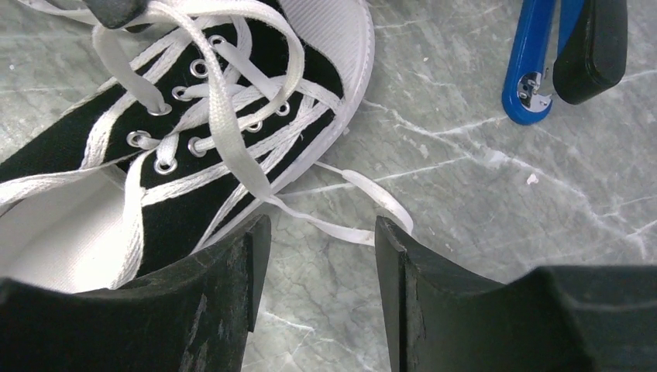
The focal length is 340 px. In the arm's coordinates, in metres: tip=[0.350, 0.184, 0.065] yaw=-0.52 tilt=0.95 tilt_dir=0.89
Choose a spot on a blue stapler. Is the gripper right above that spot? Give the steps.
Blue stapler: at (585, 71)
Where the gripper would land: (304, 220)
Gap right in the image ≈ 0.146 m
Gap up in the image ≈ 0.083 m
Image right, in the arm's axes = (cos(yaw), sin(yaw)) = (cos(-0.52), sin(-0.52)) = (0.868, -0.497)
Image up, in the arm's axes = (-sin(yaw), cos(yaw)) = (0.497, 0.868)
Move = gap right × image right + gap up × image up = 0.146 × (0.868, -0.497) + 0.083 × (0.497, 0.868) = (0.168, -0.001) m
Target = tip + move = (0.350, 0.184) + (0.168, -0.001) = (0.518, 0.183) m
Length of the move = √(0.168² + (-0.001)²) = 0.168 m
Lined up (within 0.02 m)? 0.168 ≥ 0.02, so no
